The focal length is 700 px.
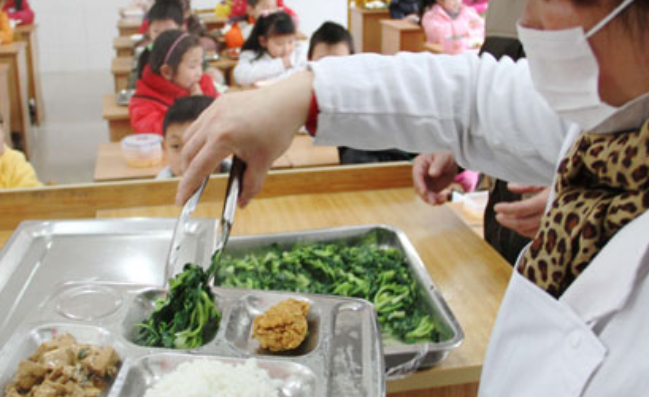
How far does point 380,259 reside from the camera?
69.9 inches

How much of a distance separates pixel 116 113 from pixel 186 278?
3510 millimetres

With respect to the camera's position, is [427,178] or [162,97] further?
[162,97]

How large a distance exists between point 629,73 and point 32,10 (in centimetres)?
978

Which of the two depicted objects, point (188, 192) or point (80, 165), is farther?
point (80, 165)

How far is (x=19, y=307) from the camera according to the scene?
4.90 feet

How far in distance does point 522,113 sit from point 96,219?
3.75 feet

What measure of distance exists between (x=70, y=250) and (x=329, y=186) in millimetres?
815

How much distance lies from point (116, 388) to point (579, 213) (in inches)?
30.6

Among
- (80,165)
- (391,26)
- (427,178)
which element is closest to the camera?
(427,178)

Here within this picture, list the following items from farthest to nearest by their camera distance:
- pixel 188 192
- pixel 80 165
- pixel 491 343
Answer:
1. pixel 80 165
2. pixel 188 192
3. pixel 491 343

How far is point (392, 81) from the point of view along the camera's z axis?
134cm

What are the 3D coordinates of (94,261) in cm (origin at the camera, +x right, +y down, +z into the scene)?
(-56, 15, 172)

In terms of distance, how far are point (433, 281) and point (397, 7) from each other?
740 cm

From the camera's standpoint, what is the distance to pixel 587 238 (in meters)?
0.86

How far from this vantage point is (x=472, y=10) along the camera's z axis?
7.63 m

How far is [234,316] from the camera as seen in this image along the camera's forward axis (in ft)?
4.47

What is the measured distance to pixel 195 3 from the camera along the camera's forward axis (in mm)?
10186

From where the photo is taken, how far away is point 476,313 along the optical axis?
158cm

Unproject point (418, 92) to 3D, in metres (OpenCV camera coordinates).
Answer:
(0.18, -0.20, 1.35)

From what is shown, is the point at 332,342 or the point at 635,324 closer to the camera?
the point at 635,324

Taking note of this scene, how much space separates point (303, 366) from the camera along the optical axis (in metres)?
1.23

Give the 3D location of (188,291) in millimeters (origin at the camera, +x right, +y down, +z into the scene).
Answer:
(-266, 181, 1366)
